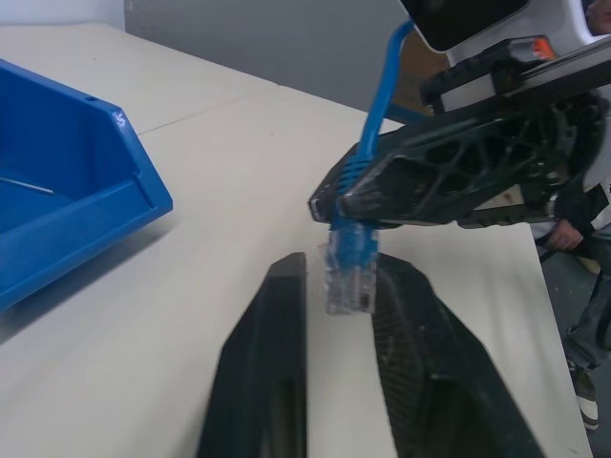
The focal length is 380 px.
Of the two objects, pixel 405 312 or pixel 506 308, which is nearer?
pixel 405 312

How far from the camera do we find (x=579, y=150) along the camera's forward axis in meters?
0.12

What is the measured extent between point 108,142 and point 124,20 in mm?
698

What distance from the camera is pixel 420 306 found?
0.07 metres

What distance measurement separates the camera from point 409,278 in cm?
7.7

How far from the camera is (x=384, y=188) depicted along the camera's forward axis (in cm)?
8.8

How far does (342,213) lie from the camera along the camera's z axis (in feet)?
0.28

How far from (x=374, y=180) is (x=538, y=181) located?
7.1 cm

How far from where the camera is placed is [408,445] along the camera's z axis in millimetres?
68

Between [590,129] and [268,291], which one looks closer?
[268,291]

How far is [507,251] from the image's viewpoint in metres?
0.35

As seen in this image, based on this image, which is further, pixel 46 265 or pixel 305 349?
pixel 46 265

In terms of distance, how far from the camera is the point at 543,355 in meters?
0.25

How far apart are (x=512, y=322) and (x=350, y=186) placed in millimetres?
236

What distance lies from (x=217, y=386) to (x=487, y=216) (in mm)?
121

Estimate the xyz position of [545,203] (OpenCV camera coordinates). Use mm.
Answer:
(84, -9, 131)

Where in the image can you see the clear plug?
[347, 279]

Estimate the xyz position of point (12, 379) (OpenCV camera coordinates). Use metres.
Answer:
(-0.122, 0.062, 0.155)
